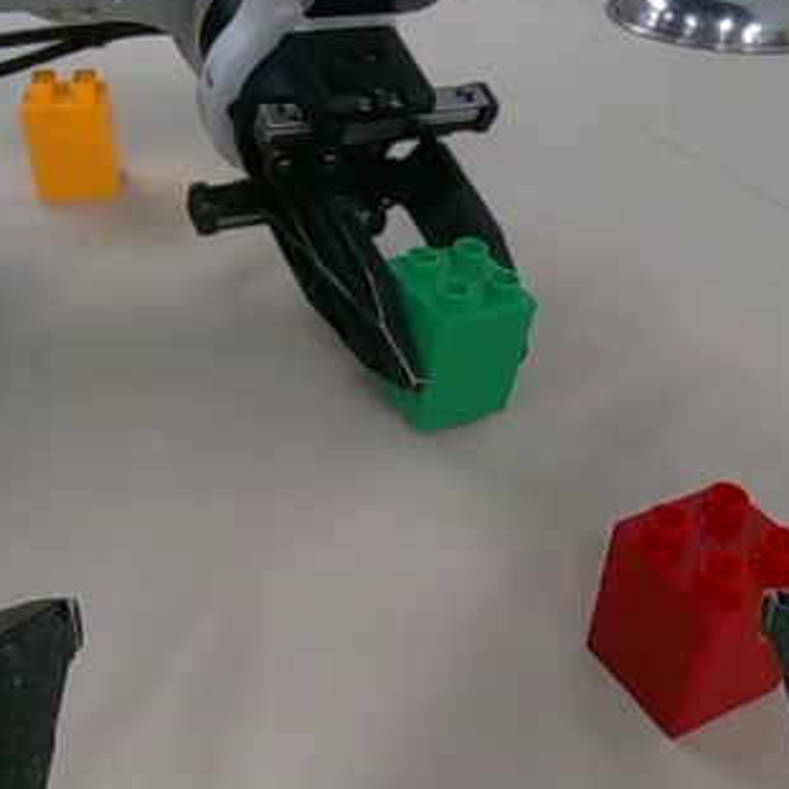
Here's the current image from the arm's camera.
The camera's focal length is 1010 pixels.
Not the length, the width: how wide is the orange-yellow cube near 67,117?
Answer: 3.4 cm
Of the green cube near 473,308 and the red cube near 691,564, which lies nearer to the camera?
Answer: The red cube
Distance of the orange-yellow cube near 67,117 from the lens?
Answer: 38.4 cm
